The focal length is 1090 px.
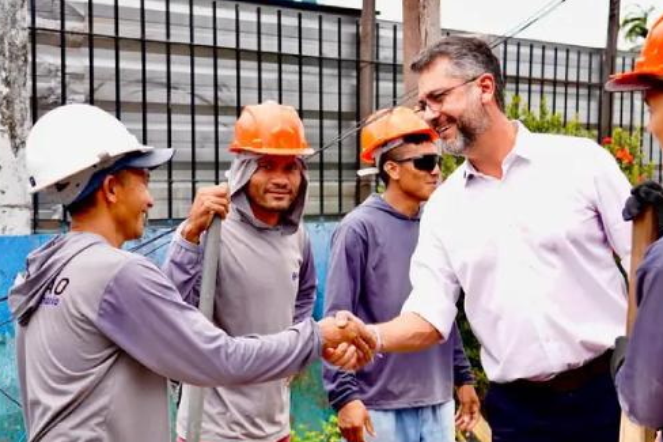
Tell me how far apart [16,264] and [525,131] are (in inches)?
124

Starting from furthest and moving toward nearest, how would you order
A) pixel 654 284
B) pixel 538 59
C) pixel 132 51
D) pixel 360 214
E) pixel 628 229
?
pixel 538 59 > pixel 132 51 > pixel 360 214 > pixel 628 229 > pixel 654 284

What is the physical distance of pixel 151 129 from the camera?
709cm

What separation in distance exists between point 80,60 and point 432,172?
2702 millimetres

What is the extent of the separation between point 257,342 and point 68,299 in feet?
1.96

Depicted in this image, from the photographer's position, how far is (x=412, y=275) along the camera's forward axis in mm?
3968

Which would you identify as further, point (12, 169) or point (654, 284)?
point (12, 169)

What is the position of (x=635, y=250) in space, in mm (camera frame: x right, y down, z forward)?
(792, 78, 2824)

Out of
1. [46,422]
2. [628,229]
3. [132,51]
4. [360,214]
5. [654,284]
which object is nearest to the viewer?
[654,284]

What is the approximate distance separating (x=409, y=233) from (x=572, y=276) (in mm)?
1389

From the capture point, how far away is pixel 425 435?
4710 mm

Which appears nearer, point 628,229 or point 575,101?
point 628,229

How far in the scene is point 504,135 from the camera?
12.6 ft

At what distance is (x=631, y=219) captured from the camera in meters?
2.85

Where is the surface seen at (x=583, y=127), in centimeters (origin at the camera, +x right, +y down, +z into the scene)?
(241, -90, 1041)

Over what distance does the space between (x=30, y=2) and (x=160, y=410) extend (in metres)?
3.91

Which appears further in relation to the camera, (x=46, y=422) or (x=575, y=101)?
(x=575, y=101)

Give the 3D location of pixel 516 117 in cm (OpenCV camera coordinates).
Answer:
(129, -72, 757)

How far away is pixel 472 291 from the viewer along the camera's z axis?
3763mm

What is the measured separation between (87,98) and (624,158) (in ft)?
12.6

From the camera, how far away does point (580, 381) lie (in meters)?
3.54

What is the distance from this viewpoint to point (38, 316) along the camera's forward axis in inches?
118

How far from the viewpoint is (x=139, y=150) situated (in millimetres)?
3139
